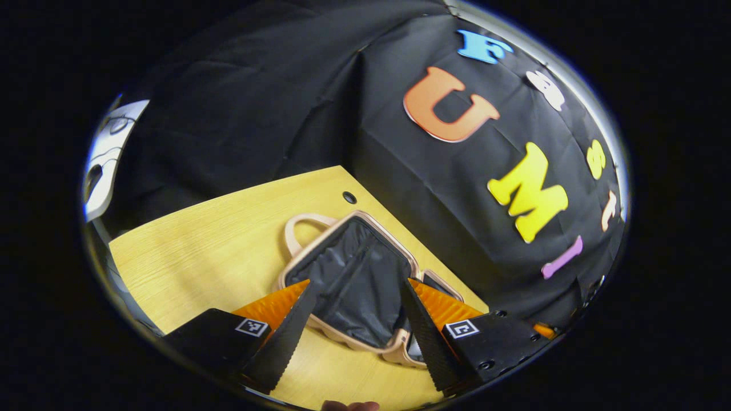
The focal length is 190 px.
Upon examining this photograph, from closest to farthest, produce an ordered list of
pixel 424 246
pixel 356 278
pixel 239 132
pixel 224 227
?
pixel 224 227 → pixel 356 278 → pixel 239 132 → pixel 424 246

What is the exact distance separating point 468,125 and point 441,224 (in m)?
0.409

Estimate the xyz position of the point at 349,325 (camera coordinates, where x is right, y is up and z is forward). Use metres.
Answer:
(-0.020, -0.180, 0.195)

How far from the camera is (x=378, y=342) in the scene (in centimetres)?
19.3

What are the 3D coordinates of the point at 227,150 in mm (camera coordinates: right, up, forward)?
(-485, 225, 470)

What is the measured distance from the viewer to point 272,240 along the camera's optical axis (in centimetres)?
26.4

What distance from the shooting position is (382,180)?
0.630 metres

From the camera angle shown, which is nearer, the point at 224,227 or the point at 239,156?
the point at 224,227

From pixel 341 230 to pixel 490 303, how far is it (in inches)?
39.64

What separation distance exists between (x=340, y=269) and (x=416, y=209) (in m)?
0.444

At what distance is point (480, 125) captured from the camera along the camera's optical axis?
0.450 metres

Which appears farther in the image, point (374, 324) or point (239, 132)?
point (239, 132)

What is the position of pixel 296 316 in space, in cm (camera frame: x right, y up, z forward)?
(-4.2, -7.5, 8.5)

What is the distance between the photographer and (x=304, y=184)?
0.429 metres

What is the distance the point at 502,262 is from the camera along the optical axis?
58.7 centimetres

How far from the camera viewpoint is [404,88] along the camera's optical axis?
479 millimetres

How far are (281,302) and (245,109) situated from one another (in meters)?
0.621

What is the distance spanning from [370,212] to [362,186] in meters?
0.134

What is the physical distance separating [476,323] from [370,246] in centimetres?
30.3

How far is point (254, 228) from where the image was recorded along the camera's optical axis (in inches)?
9.96

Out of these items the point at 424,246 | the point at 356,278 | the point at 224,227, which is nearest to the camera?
the point at 224,227

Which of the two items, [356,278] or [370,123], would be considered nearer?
[356,278]

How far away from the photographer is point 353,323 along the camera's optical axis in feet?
0.657
